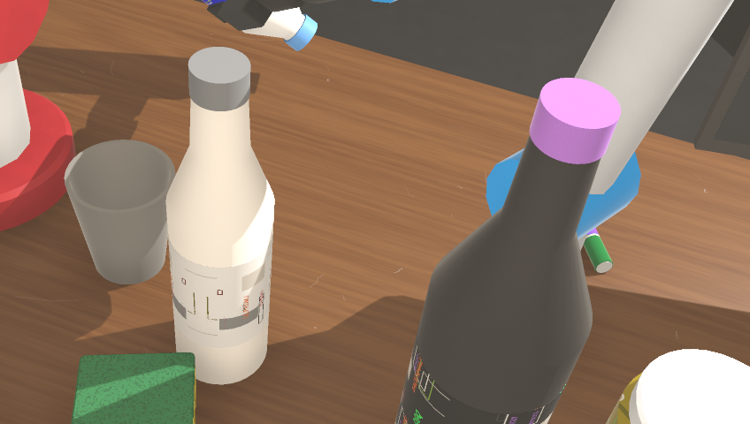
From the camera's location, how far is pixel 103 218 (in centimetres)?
56.4

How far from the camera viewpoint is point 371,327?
2.043ft

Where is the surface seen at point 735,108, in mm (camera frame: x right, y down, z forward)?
(238, -69, 588)

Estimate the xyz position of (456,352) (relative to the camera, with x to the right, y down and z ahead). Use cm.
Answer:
(3.6, 6.1, 39.1)

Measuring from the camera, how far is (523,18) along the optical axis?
219.7cm

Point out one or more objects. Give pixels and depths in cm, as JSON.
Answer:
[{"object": "battery", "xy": [597, 252], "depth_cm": 68.2}, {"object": "cup", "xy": [122, 185], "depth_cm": 62.6}]

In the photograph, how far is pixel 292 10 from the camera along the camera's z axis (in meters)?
0.746

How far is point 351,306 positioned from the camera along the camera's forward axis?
2.080 feet

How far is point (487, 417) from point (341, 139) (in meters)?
0.392

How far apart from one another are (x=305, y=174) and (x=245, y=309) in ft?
0.706

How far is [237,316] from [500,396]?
0.630 feet

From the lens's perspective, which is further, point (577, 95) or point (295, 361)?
point (295, 361)

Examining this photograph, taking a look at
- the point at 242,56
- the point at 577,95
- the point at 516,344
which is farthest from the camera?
the point at 242,56

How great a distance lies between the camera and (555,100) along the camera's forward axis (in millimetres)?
327

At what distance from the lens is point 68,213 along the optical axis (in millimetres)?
665

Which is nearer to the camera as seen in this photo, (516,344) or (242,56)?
(516,344)

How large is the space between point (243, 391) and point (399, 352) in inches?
4.30

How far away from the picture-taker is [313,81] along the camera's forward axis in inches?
31.99
